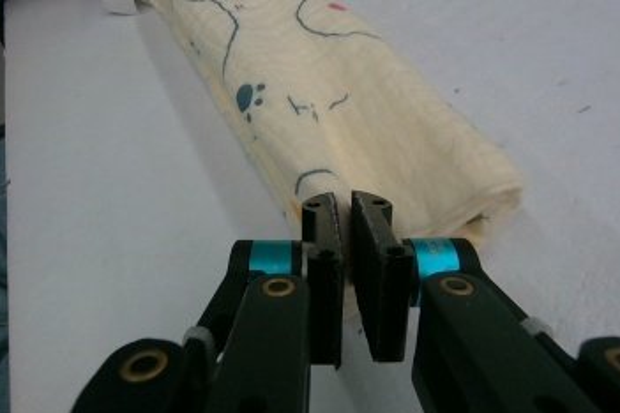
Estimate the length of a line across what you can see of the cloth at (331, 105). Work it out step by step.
True size ~ 7.5 cm
Edges: (264, 175), (389, 46)
Size in pixels = sqrt((389 - 264)**2 + (175 - 46)**2) = 180 px
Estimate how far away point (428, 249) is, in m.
0.079
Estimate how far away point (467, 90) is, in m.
0.152
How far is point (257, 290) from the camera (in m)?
0.067
